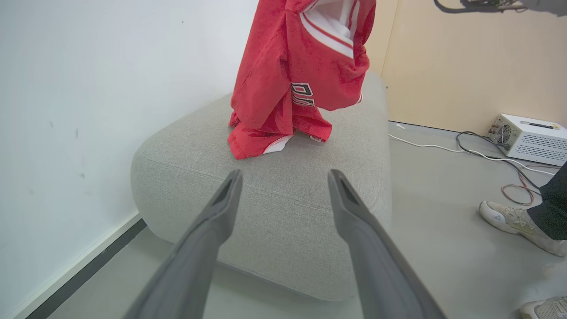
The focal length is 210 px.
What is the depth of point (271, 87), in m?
0.30
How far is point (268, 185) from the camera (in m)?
0.37
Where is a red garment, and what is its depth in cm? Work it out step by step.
Location: (304, 64)
Edge pixels: (238, 72), (361, 85)
Span in the image = √((361 − 238)² + (85 − 72)²) = 124 px
True span ≈ 17.7 cm
Depth = focal length × true span / span in the image = 210 × 17.7 / 124 = 30.0 cm
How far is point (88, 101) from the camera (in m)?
0.45
